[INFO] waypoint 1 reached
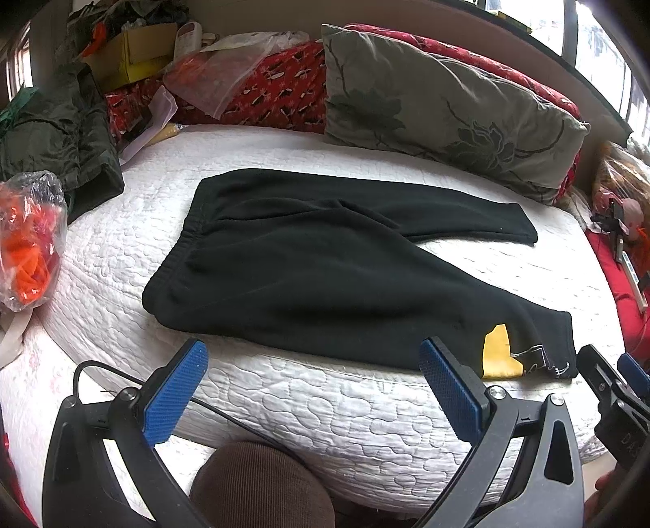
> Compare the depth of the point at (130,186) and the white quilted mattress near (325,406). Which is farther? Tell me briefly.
The point at (130,186), I'd say.
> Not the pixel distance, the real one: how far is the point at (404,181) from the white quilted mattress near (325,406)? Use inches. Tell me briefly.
Roughly 13.9 in in a straight line.
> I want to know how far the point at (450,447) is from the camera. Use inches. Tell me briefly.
It's 6.3 in away.
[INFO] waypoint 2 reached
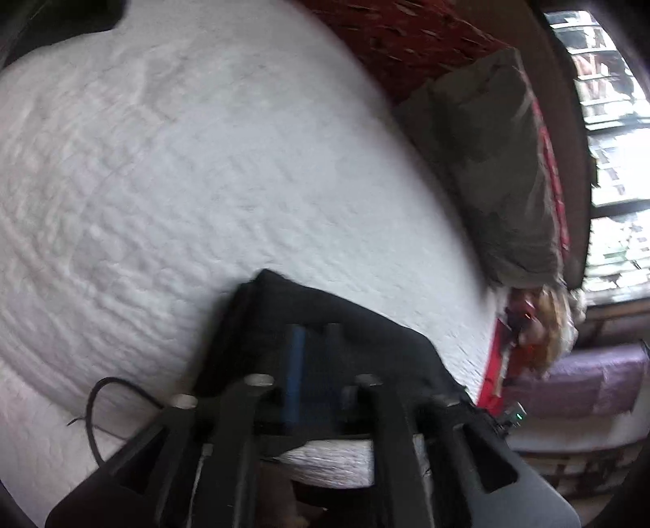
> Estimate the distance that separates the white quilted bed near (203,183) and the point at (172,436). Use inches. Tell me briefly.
I'd say 6.4 in.
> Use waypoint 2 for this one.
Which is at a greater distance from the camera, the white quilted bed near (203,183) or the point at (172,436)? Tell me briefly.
The white quilted bed near (203,183) is more distant.
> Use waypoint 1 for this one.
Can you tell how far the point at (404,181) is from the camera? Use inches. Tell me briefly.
The point at (404,181) sits about 14.9 in away.
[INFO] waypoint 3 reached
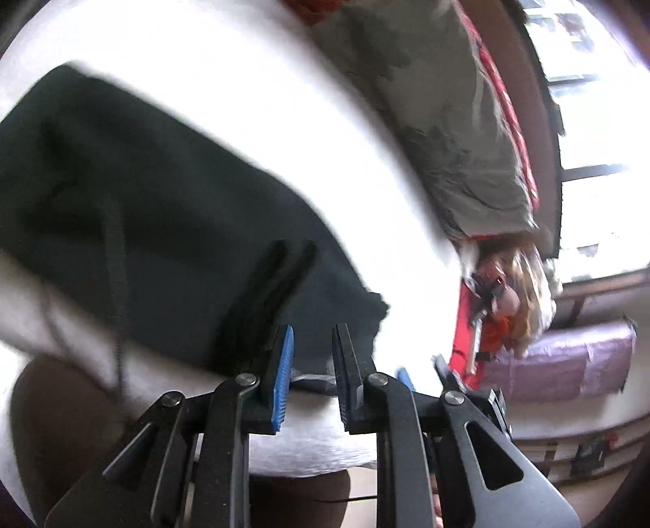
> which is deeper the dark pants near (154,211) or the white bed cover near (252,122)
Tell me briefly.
The white bed cover is farther.
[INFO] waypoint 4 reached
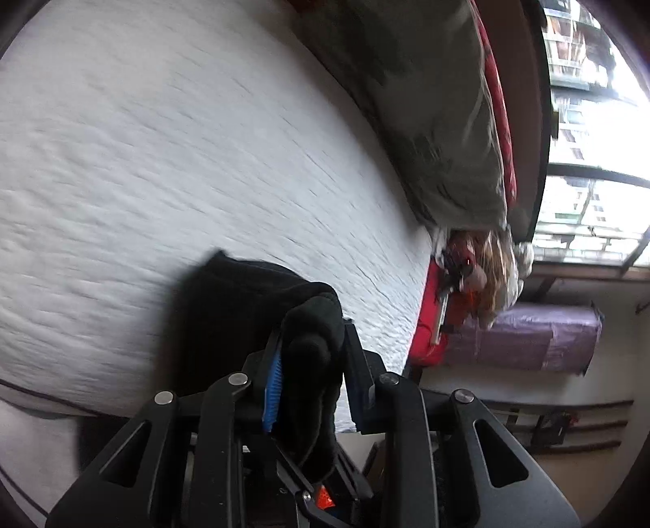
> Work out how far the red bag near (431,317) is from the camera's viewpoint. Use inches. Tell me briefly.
35.6 in from the camera.
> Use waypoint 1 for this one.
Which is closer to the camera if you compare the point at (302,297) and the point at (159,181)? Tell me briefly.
The point at (302,297) is the nearer one.
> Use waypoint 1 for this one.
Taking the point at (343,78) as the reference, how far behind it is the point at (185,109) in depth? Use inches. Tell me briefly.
Roughly 5.6 in.
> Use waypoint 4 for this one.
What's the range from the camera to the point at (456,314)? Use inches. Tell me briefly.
It's 42.7 in away.
